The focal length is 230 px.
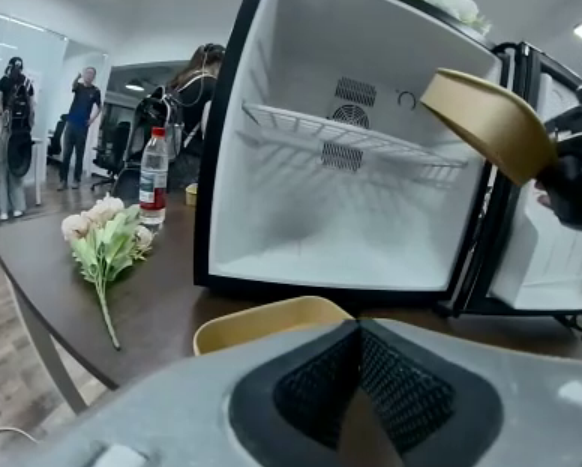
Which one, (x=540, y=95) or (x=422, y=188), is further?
(x=422, y=188)

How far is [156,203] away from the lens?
0.554m

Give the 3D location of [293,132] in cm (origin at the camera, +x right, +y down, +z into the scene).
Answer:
(-0.2, -20.8, 45.1)

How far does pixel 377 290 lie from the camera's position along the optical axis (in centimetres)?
32.8

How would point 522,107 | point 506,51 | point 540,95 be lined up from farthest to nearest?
point 506,51, point 540,95, point 522,107

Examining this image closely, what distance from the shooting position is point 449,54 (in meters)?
0.246

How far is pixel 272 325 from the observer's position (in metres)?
0.277

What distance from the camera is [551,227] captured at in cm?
22.0

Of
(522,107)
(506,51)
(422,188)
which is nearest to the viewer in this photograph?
(522,107)

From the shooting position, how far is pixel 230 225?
1.113 feet

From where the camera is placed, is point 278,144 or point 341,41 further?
point 278,144

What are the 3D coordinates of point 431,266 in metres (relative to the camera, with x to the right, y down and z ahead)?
(0.257, 0.069, 0.369)

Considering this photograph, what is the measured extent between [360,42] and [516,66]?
0.902ft

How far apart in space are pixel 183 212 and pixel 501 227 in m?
0.788

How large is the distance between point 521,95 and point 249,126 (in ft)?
1.379

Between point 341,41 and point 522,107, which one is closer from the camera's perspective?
point 522,107

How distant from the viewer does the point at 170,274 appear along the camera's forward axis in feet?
1.257

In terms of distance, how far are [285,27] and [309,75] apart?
4.98 inches

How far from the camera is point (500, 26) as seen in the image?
1.349 metres

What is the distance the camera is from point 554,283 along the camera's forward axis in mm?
240

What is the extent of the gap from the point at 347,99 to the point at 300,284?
385 mm

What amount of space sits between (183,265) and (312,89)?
0.423m

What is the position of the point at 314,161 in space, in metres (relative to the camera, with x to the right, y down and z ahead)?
(0.045, -0.154, 0.471)
